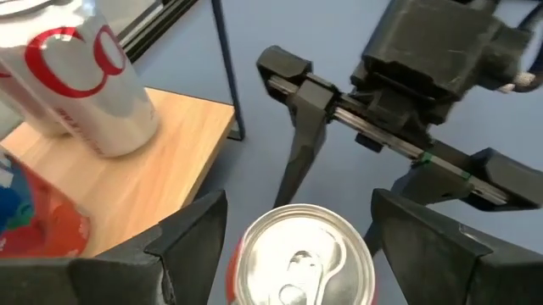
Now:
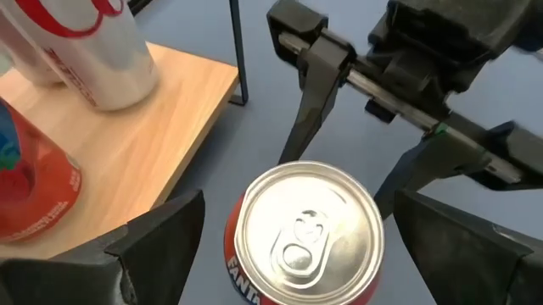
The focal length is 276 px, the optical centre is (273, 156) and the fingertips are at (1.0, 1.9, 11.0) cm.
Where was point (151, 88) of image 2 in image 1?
[153, 133]
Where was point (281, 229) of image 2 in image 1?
[277, 270]
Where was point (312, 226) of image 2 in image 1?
[306, 266]
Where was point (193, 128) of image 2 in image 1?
[193, 168]
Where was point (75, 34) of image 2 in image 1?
[81, 94]
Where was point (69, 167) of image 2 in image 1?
[77, 216]
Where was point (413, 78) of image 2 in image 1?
[393, 115]
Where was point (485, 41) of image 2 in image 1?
[449, 87]
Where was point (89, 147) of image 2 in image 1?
[95, 194]
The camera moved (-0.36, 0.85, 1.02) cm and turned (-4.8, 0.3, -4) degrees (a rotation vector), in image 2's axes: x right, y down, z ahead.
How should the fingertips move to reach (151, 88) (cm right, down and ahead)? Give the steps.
In image 1: (153, 133)
Lens distortion: small
Corrected for the turn = (153, 133) rotated by (4.8, -0.3, 4) degrees = (153, 101)
Parallax in y = 101 - 88 = 13 px
Pixels from centre = 101 - 156 = -55 px
Depth = (focal length * move down - pixels from centre * move ahead) / parallax = (276 * 0.85 - (-55) * 1.02) / 13 = (234.6 - (-56.1)) / 13 = 290.7 / 13 = 22.4 cm
Right of the camera = (x - centre x) * depth / focal length = (151 - 273) * 22.4 / 276 = -9.9 cm
Down from the camera = (y - centre y) * depth / focal length = (88 - 156) * 22.4 / 276 = -5.5 cm
Offset = (right, down, depth) - fingertips = (-9.9, -5.5, 22.4) - (1.0, 1.9, 11.0) = (-10.9, -7.4, 11.4) cm
Between the fingers? no
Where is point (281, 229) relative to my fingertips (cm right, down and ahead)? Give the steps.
In image 1: (277, 270)
Lens distortion: small
Corrected for the turn = (277, 270) rotated by (4.8, -0.3, 4) degrees = (269, 244)
Parallax in y = 244 - 229 = 15 px
Pixels from centre = 244 - 156 = 88 px
Depth = (focal length * move down - pixels from centre * move ahead) / parallax = (276 * 0.85 - 88 * 1.02) / 15 = (234.6 - 89.76) / 15 = 144.84 / 15 = 9.7 cm
Right of the camera = (x - centre x) * depth / focal length = (281 - 273) * 9.7 / 276 = 0.3 cm
Down from the camera = (y - centre y) * depth / focal length = (229 - 156) * 9.7 / 276 = 2.6 cm
Offset = (right, down, depth) - fingertips = (0.3, 2.6, 9.7) - (1.0, 1.9, 11.0) = (-0.7, 0.7, -1.3) cm
Between the fingers? yes
